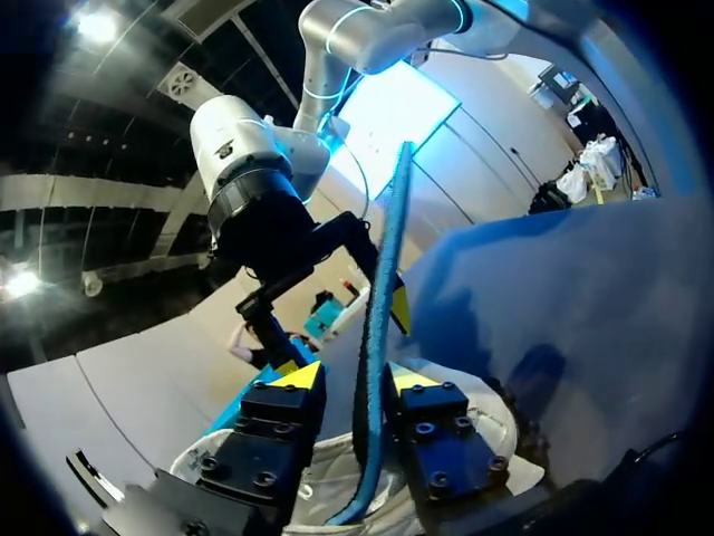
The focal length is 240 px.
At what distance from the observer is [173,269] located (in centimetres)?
495.3

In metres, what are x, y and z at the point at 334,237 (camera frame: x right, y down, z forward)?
(-0.017, -0.029, 0.190)

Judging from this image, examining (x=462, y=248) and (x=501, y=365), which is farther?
(x=462, y=248)

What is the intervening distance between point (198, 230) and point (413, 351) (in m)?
6.296

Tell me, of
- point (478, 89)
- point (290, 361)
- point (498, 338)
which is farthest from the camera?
point (478, 89)

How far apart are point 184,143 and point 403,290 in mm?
5450

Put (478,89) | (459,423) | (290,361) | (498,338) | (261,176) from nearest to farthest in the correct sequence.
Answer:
(459,423)
(261,176)
(290,361)
(498,338)
(478,89)

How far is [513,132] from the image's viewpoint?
5.342ft

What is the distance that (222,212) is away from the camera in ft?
0.415

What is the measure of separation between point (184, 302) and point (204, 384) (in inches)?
162.83

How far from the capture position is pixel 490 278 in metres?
0.354

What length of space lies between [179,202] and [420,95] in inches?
205.85

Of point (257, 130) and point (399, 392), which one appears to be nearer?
point (399, 392)

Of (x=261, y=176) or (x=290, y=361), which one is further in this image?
(x=290, y=361)

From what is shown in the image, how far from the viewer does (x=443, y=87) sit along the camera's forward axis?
108.6 centimetres

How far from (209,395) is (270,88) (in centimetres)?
529.6

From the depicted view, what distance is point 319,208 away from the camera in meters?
2.242

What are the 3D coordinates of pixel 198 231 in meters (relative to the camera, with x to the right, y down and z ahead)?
(-4.013, -1.070, 5.009)

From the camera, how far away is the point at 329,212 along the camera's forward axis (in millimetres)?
2233

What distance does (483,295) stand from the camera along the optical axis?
1.096ft

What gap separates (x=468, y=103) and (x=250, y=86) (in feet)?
13.348

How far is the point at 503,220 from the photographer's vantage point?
0.477 meters

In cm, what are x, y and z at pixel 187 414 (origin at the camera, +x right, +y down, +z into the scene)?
(-135.9, 114.9, 129.8)
